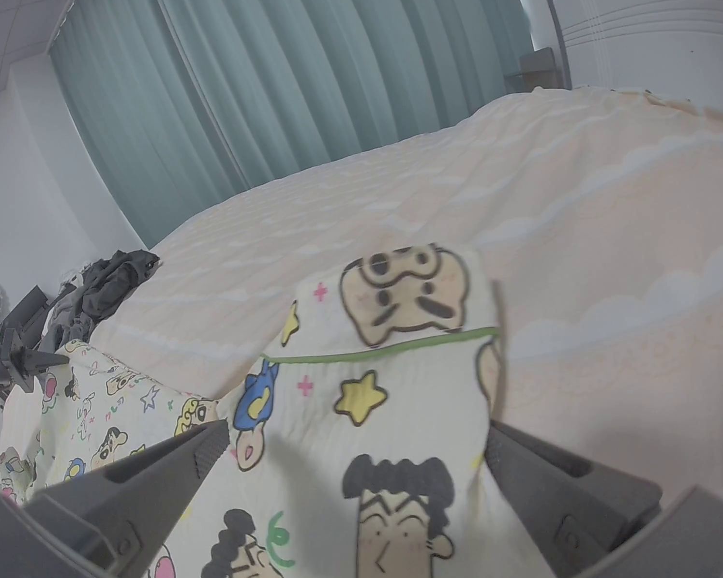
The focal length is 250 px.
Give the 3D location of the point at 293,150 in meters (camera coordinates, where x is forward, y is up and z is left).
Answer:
(1.275, 0.784, 0.367)

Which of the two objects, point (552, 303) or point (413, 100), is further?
point (413, 100)

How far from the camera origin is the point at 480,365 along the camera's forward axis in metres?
0.090

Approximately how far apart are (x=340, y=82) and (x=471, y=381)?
139.8cm

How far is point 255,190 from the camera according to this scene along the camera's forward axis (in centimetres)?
104.9

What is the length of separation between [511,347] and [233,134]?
1.696 meters

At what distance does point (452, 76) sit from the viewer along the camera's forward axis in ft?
3.058

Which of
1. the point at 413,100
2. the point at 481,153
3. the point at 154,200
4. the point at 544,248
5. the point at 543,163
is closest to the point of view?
the point at 544,248

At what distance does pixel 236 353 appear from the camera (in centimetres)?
17.5

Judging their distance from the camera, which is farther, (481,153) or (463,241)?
(481,153)

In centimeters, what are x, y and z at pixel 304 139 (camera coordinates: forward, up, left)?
(122.8, 81.7, 29.9)

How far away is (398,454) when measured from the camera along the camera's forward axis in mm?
82

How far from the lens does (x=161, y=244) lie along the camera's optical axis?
3.085 ft

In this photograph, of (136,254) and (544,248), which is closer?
(544,248)

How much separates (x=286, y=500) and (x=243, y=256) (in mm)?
353

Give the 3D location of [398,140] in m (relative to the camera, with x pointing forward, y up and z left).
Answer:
(1.160, 0.749, -0.196)

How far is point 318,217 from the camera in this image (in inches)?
15.10

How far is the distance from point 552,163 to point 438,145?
41.7 cm

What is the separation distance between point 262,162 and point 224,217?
785 mm

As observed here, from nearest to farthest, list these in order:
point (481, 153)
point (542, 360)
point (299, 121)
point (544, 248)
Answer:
point (542, 360)
point (544, 248)
point (481, 153)
point (299, 121)

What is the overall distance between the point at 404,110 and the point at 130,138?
1946mm

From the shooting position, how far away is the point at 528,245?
0.121 m

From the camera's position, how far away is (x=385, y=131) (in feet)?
3.756
